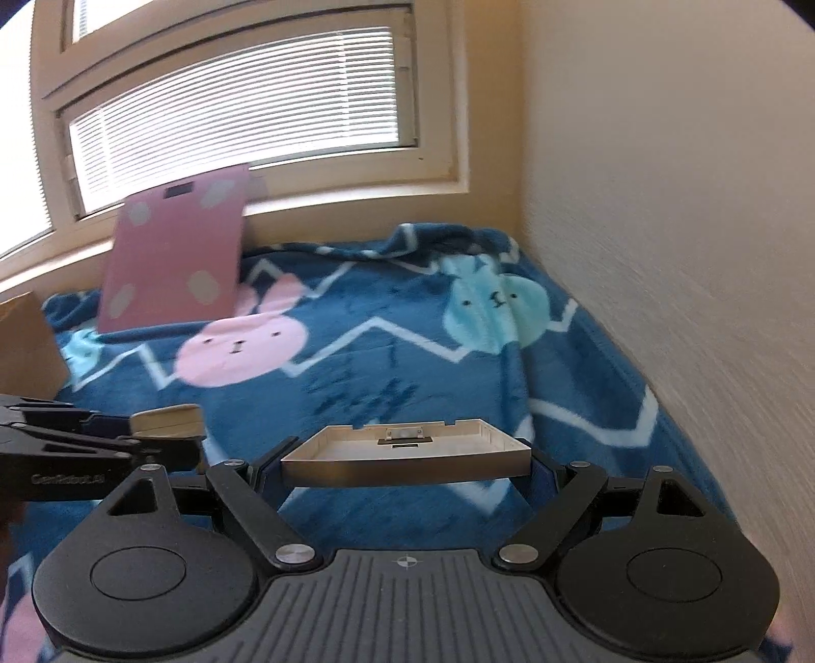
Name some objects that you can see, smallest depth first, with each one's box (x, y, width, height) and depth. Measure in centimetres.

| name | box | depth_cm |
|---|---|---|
| blue bunny blanket | [0, 224, 727, 427] | 40.6 |
| pink polka dot board | [98, 165, 151, 168] | 46.4 |
| white window blind | [69, 27, 330, 185] | 49.4 |

